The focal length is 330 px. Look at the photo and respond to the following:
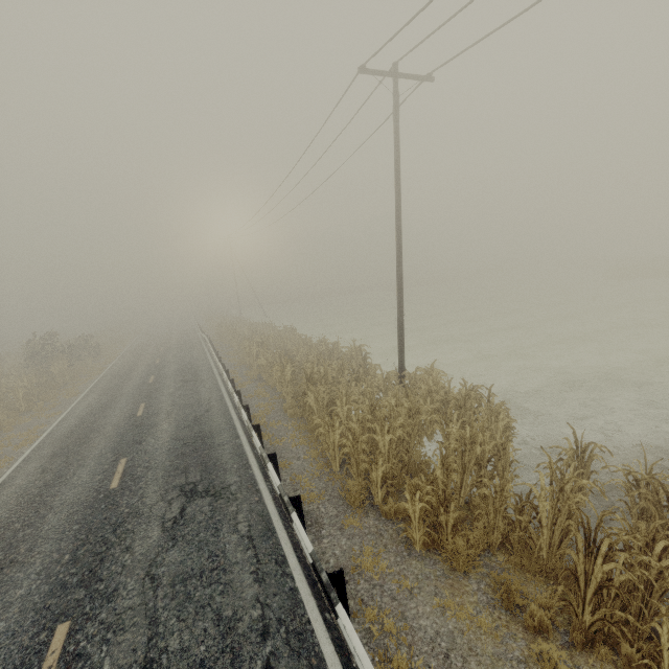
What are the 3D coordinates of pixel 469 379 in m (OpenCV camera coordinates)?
(6.35, 2.13, 15.69)

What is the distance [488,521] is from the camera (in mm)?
6406

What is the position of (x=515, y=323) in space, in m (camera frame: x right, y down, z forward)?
(14.92, -0.90, 27.52)

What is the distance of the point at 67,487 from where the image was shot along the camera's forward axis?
945 cm

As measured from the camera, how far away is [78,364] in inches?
1173

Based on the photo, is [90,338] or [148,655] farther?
[90,338]

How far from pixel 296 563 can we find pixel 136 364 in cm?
2440

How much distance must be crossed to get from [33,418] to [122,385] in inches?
165

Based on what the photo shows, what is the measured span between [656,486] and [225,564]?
7424mm

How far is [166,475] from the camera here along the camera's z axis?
945 cm

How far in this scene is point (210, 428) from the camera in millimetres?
12375

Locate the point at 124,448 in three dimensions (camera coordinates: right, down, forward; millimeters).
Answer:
(-7137, 3898, 11391)

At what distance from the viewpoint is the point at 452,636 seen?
15.7ft

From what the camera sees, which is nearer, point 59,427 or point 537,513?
point 537,513

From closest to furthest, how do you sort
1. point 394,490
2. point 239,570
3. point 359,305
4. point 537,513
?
1. point 537,513
2. point 239,570
3. point 394,490
4. point 359,305

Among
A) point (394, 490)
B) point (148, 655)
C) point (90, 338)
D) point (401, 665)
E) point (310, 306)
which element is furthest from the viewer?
point (310, 306)

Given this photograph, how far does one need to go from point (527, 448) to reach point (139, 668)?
962 cm

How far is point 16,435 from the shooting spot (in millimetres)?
14680

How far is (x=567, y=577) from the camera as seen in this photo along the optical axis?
529 cm

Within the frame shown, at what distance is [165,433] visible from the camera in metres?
12.3

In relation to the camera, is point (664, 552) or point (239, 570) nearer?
point (664, 552)
